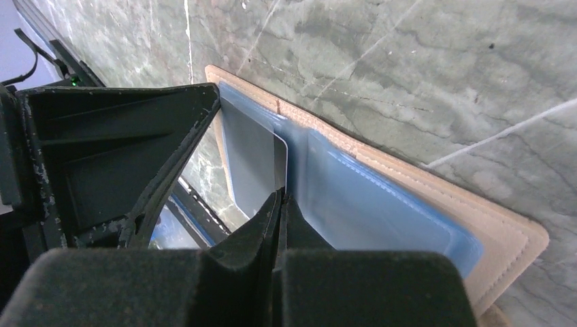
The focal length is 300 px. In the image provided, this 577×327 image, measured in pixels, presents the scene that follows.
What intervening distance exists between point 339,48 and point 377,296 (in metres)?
0.085

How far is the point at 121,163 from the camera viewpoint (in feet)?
0.416

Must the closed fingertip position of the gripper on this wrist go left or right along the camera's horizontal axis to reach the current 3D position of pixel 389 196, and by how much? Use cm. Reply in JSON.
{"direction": "right", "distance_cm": 4.1}

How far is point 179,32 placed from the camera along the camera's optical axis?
0.166 metres

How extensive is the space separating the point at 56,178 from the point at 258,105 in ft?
0.280

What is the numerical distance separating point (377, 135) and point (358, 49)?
30 millimetres

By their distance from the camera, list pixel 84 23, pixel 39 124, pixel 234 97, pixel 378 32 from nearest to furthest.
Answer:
pixel 378 32, pixel 39 124, pixel 234 97, pixel 84 23

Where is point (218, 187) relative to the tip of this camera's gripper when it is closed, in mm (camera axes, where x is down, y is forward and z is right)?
(2, 94, -56)

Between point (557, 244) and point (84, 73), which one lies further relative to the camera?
point (84, 73)

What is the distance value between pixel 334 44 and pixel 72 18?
1.146ft

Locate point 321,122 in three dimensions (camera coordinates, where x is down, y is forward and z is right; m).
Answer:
(-0.016, 0.118, 0.011)

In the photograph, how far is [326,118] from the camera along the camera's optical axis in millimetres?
117

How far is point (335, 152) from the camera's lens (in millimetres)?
119

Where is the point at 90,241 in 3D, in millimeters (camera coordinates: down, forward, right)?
(28, 104, -72)

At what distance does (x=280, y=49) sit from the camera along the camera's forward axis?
117 millimetres

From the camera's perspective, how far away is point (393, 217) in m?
0.111

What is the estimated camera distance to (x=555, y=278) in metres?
0.083

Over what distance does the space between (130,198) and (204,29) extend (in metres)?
0.088

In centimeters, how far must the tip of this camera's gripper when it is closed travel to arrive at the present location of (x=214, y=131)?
7.1

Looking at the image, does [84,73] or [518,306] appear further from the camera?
[84,73]

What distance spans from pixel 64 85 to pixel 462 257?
0.467 metres

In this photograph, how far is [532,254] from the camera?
0.082 metres

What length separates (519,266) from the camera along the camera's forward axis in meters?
0.086

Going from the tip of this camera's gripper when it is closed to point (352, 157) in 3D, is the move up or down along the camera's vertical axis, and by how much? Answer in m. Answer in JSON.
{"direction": "up", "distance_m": 0.021}

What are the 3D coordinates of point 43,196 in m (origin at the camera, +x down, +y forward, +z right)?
(0.012, 0.100, -0.086)

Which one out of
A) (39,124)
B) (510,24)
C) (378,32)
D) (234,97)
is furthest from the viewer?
(234,97)
